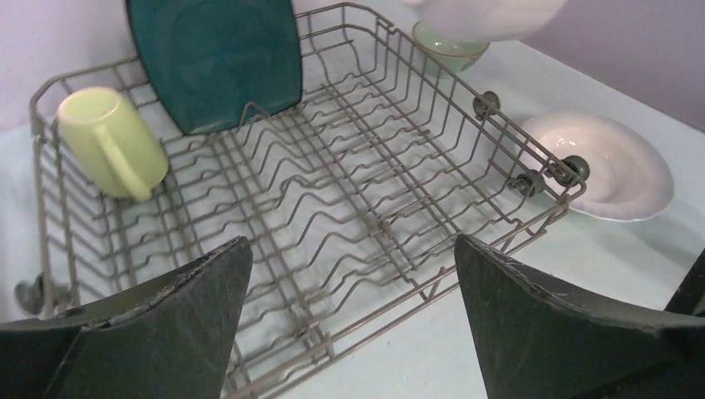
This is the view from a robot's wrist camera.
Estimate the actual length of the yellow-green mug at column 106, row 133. 12.8 cm
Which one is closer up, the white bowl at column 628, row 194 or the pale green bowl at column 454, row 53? the white bowl
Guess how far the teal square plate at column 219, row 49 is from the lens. 41.4 cm
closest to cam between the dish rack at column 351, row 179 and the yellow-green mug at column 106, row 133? the yellow-green mug
